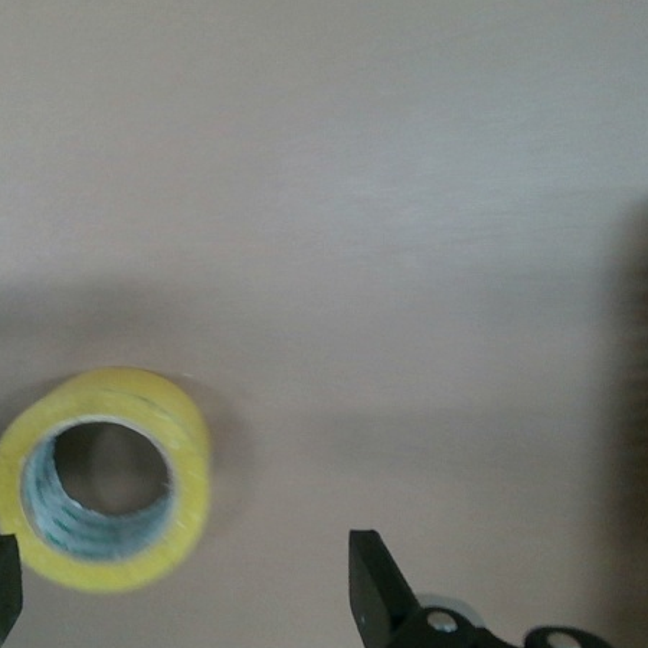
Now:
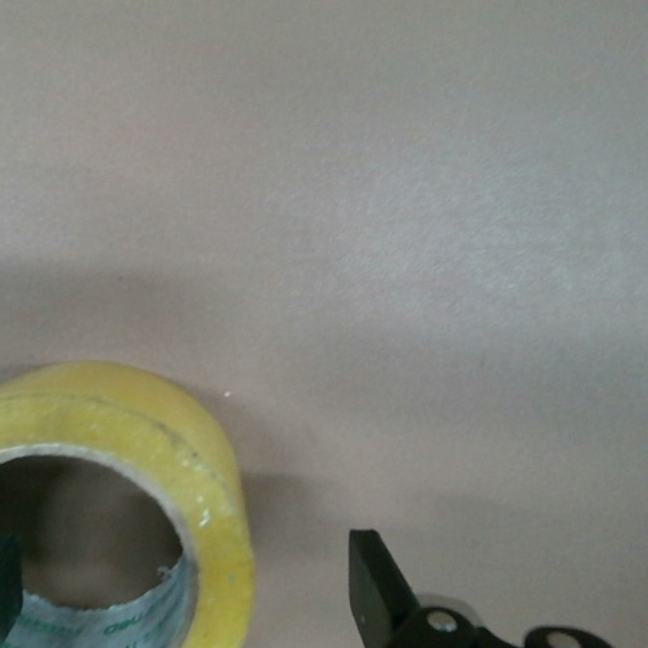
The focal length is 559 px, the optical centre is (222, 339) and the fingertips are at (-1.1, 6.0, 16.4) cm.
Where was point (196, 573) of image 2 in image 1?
[180, 495]
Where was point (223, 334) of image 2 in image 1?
[190, 332]
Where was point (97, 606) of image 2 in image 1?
[129, 513]
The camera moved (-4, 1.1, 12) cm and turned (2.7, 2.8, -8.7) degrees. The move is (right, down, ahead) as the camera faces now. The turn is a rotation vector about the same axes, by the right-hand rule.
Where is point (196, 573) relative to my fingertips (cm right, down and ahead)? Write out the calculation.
Same point in image 1: (180, 495)
Lens distortion: small
Without the rotation = (180, 495) rotated by (-2.7, -2.8, 8.7) degrees = (126, 514)
Disparity in x = 126 - 196 = -70 px
Pixels from centre = 126 - 222 = -96 px
Depth = (focal length * move right - pixels from centre * move ahead) / disparity = (559 * (-4) - (-96) * 12) / (-70) = (-2236 - (-1152)) / (-70) = -1084 / (-70) = 15.5 cm
Right of the camera = (x - centre x) * depth / focal length = (196 - 222) * 15.5 / 559 = -0.7 cm
Down from the camera = (y - centre y) * depth / focal length = (573 - 339) * 15.5 / 559 = 6.5 cm
From the fingertips = (right, down, depth) - fingertips = (-0.7, 6.5, 15.5) - (-1.1, 6.0, 16.4) = (0.4, 0.5, -0.9) cm
Is that point where the fingertips would close? yes
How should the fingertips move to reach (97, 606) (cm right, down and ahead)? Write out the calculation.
Same point in image 1: (129, 513)
Lens distortion: small
Without the rotation = (129, 513) rotated by (-2.7, -2.8, 8.7) degrees = (71, 526)
Disparity in y = 526 - 606 = -80 px
Pixels from centre = 526 - 339 = 187 px
Depth = (focal length * move down - pixels from centre * move ahead) / disparity = (559 * 1.1 - 187 * 12) / (-80) = (614.9 - 2244) / (-80) = -1629.1 / (-80) = 20.4 cm
Right of the camera ≈ -4.6 cm
Down from the camera ≈ 9.9 cm
From the fingertips = (right, down, depth) - fingertips = (-4.6, 9.9, 20.4) - (-1.1, 6.0, 16.4) = (-3.5, 3.9, 4.0) cm
Is that point where the fingertips would close? no
